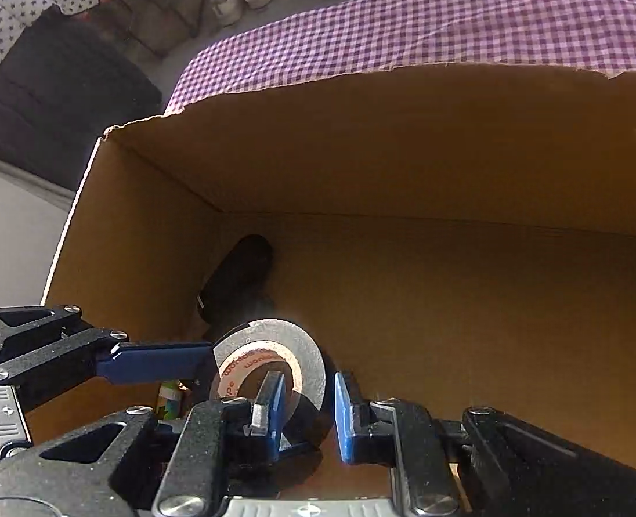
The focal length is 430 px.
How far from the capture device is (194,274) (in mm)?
280

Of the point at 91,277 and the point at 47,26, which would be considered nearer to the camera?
the point at 91,277

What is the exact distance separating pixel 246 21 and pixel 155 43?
43.8cm

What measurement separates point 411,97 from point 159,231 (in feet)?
0.57

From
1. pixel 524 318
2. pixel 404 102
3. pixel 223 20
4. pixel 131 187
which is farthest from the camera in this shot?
pixel 223 20

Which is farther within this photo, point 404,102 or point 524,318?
point 524,318

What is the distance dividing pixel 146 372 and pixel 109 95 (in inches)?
44.42

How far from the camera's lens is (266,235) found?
27.7 cm

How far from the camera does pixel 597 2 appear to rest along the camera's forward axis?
219 mm

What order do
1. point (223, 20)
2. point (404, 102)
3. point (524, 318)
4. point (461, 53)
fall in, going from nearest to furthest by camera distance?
point (404, 102) → point (524, 318) → point (461, 53) → point (223, 20)

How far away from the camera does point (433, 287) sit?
0.722 feet

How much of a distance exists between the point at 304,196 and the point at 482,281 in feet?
0.36

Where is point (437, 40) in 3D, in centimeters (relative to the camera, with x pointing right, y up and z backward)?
(8.7, 15.8, -27.8)

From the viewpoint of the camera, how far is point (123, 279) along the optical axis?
234 millimetres

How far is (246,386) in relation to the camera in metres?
0.16

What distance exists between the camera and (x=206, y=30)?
1325 mm

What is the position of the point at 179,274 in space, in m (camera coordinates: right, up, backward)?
(-0.089, -0.010, -0.269)

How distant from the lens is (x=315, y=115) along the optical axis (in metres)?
0.17

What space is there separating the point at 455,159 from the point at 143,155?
0.562 ft

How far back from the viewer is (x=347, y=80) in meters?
0.15

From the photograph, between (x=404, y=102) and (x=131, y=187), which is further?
(x=131, y=187)

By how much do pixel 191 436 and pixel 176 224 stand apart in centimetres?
20.4

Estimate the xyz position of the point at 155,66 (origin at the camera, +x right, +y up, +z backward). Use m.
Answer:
(-0.588, 0.710, -1.400)
